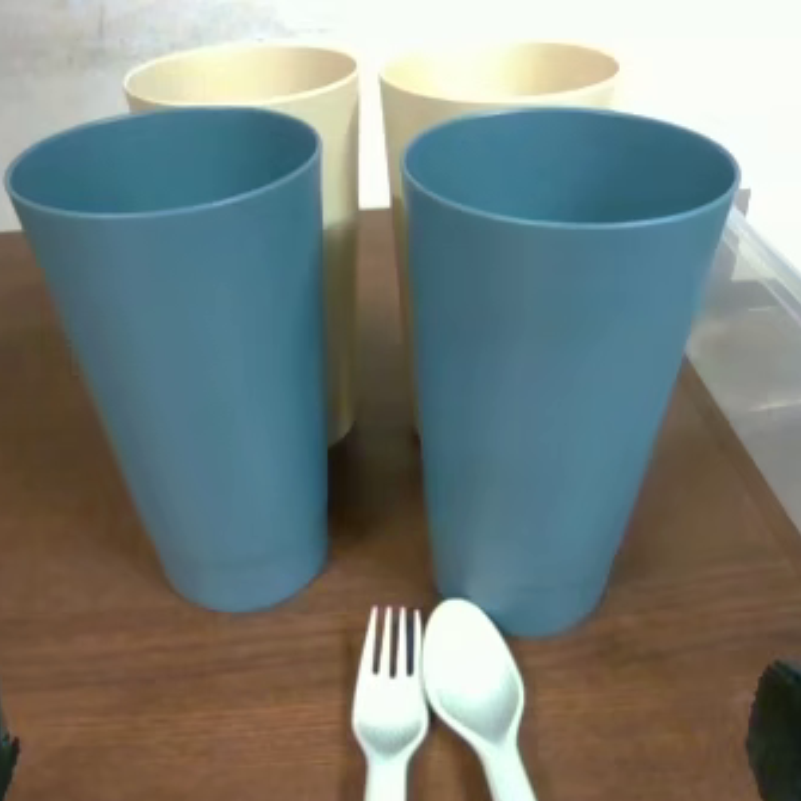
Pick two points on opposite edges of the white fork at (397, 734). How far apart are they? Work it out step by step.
Actual size ≈ 2.3 cm
Edge pixels: (355, 734), (424, 734)
Size in pixels = 424 - 355 = 69 px
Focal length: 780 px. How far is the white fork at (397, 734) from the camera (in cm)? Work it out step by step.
Depth = focal length * actual size / size in pixels = 780 * 2.3 / 69 = 26.0 cm
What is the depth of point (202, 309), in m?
0.212
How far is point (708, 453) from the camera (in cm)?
36.8
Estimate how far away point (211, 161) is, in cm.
26.6
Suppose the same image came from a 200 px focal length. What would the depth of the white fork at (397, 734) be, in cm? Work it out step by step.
Depth = focal length * actual size / size in pixels = 200 * 2.3 / 69 = 6.7 cm
